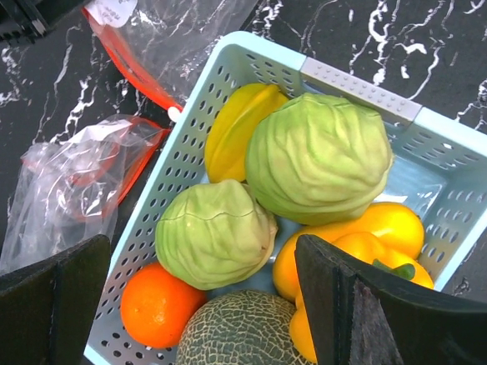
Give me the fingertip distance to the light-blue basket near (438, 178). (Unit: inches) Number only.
9
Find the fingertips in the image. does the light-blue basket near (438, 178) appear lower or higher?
Higher
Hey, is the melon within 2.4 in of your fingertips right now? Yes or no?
No
